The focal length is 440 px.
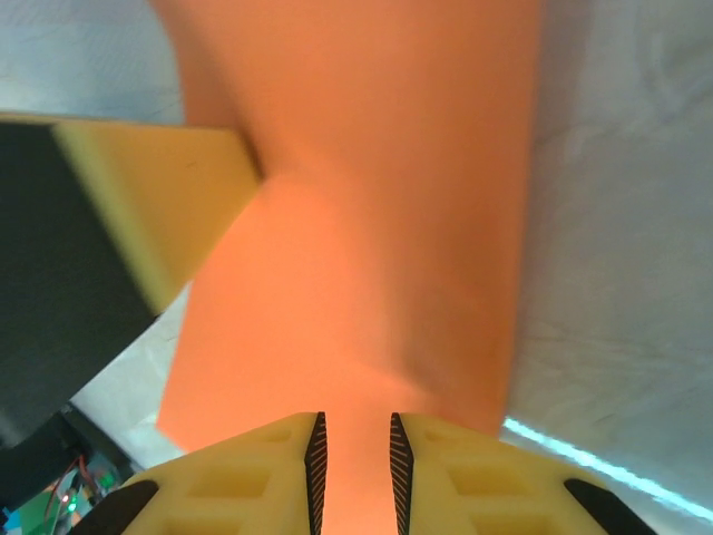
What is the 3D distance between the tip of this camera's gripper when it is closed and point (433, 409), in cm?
2.0

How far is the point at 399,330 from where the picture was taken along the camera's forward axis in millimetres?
98

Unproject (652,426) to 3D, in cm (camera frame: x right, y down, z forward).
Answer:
(5.1, 2.6, 7.3)

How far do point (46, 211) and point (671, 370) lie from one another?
0.100m

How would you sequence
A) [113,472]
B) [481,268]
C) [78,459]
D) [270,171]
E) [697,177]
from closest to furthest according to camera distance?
[697,177]
[481,268]
[270,171]
[113,472]
[78,459]

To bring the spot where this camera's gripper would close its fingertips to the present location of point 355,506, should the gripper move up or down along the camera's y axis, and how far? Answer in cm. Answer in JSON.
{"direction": "down", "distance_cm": 4.4}

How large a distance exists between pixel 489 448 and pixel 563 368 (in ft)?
0.066

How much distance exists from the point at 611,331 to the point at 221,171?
0.080 meters

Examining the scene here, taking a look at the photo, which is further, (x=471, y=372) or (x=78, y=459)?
(x=78, y=459)

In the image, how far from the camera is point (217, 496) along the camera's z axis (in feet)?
0.218

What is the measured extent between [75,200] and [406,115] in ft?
0.184

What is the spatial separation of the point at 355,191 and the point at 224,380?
106 millimetres

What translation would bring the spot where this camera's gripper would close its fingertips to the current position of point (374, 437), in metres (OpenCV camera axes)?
(0.005, 0.012, 0.029)

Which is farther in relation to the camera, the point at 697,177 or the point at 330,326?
the point at 330,326

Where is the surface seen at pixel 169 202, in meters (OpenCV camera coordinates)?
(-0.033, -0.012, 0.080)

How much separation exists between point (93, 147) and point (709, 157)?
0.285ft

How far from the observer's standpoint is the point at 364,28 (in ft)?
0.242

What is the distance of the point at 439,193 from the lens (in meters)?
0.078

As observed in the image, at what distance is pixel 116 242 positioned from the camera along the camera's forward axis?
0.074 m

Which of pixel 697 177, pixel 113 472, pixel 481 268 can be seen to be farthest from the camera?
pixel 113 472

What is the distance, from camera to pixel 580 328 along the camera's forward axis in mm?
73

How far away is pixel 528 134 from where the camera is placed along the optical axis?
0.065 m

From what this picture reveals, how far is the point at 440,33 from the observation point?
0.067 m

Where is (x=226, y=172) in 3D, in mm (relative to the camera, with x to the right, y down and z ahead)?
(-27, -21, 95)

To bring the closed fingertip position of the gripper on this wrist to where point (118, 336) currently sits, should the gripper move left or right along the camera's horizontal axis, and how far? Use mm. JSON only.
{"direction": "left", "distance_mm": 44}

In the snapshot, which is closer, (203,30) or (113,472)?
(203,30)

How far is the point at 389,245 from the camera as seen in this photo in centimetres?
9.0
